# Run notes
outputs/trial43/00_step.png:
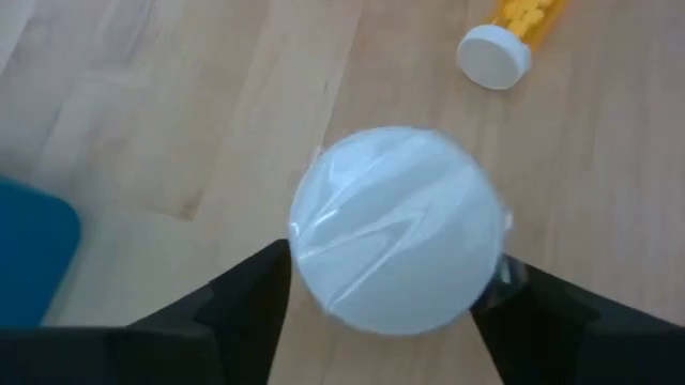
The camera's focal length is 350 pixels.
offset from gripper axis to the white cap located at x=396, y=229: Right 0.0 cm, then up 2.5 cm
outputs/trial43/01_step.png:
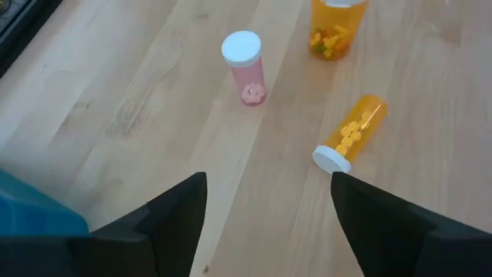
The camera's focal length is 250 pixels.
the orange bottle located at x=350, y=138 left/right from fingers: Right 6.2 cm
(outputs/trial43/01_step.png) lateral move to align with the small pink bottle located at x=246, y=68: Left 1.1 cm
